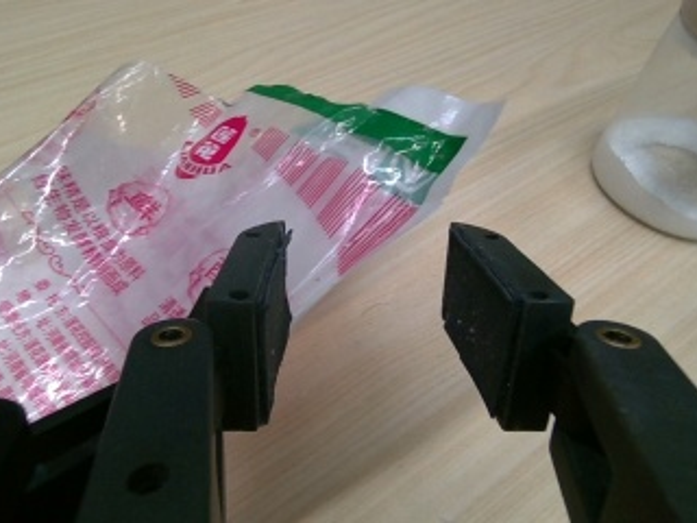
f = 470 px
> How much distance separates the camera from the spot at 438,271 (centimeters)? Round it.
20 centimeters.
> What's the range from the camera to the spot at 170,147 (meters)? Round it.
0.16 meters.
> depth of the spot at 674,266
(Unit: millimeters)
208 millimeters.
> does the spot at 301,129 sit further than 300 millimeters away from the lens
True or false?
False.
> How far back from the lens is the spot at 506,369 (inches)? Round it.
3 inches.
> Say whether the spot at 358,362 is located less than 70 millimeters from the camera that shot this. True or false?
False.
